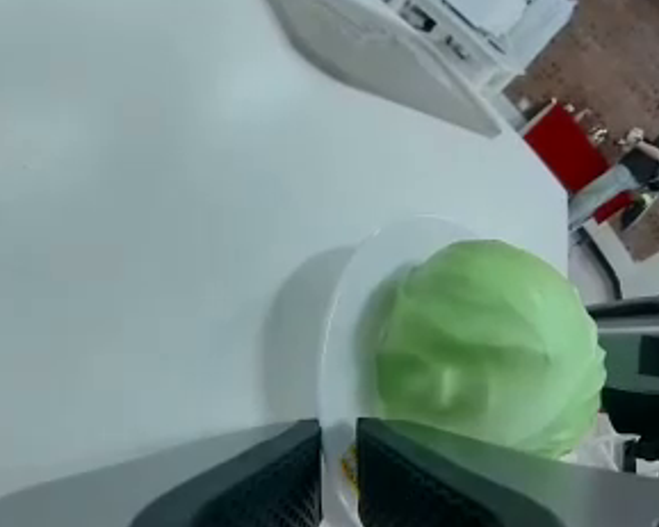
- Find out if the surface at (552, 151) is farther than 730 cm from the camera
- no
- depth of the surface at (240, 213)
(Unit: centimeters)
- 16.3 cm
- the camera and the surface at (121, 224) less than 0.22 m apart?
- yes
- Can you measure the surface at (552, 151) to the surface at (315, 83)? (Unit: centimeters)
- 362.7 cm
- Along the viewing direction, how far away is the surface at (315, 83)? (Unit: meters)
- 0.265 m
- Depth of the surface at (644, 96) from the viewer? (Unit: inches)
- 99.6 in
